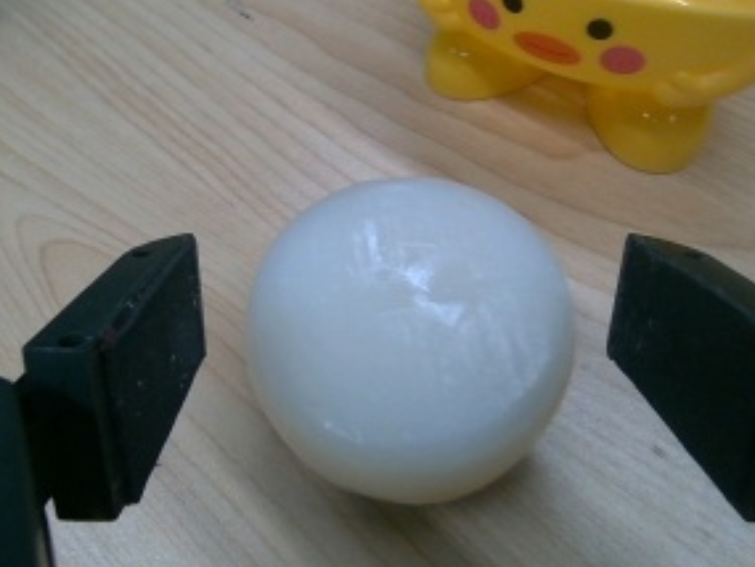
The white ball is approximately 6.0 cm in width.
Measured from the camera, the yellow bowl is 12.1 cm away.
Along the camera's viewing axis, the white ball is 10.4 cm out.
